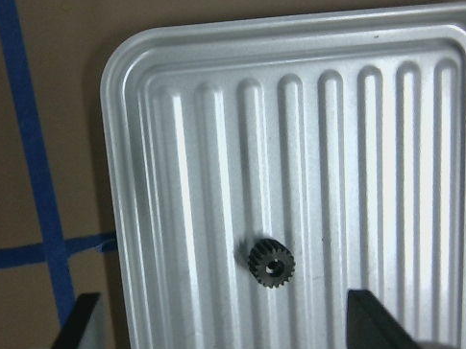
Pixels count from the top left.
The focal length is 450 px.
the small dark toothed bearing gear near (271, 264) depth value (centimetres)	22
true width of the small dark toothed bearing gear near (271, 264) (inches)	1
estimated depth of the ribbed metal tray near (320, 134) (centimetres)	22
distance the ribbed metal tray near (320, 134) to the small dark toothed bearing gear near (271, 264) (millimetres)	70
